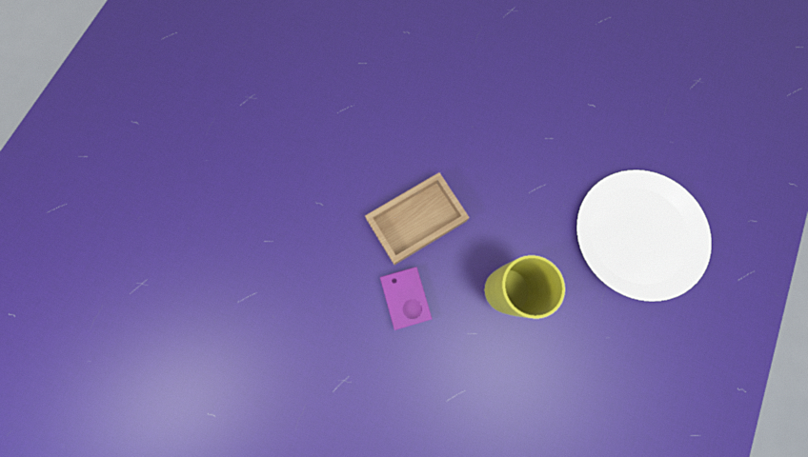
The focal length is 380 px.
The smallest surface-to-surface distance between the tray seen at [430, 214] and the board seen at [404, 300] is 0.4 inches.
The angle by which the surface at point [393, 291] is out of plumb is 90 degrees.
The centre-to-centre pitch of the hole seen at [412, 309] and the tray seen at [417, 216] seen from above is 4.3 inches.
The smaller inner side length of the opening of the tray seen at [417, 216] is 2.1 inches.
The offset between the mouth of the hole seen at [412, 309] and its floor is 0.2 inches.
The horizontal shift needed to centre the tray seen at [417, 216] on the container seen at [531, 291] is 5.5 inches.
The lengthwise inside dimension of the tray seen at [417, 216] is 3.7 inches.
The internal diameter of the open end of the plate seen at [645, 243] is 6.3 inches.
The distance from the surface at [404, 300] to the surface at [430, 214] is 4.4 inches.
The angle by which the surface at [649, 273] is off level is 0 degrees.
